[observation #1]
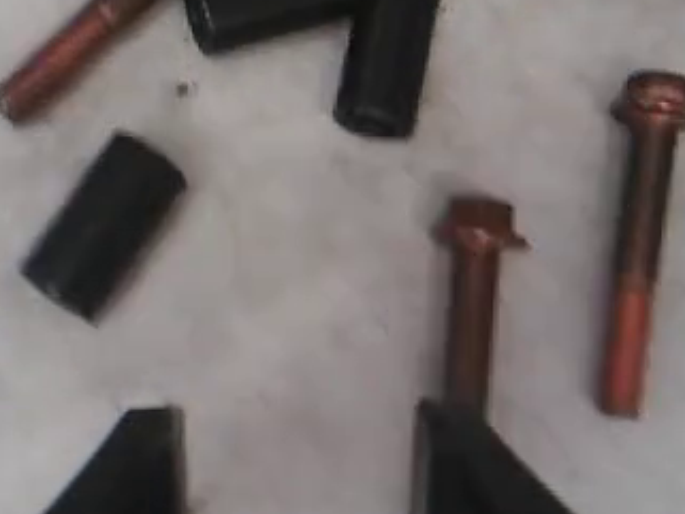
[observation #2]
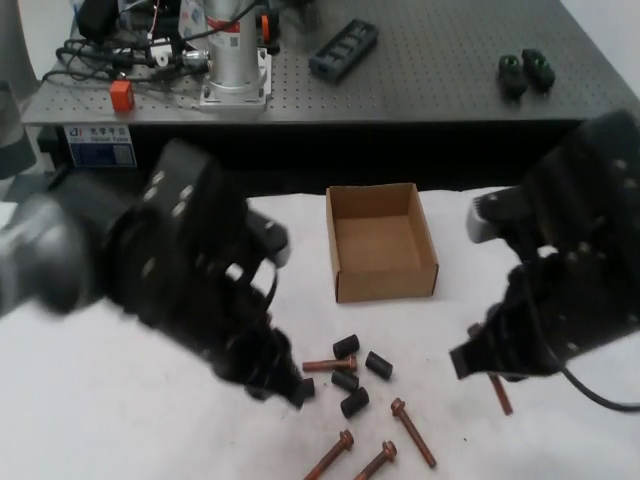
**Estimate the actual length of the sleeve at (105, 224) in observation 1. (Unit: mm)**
34

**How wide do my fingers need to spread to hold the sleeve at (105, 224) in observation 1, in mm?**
18

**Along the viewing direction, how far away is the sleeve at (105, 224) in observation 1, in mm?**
196

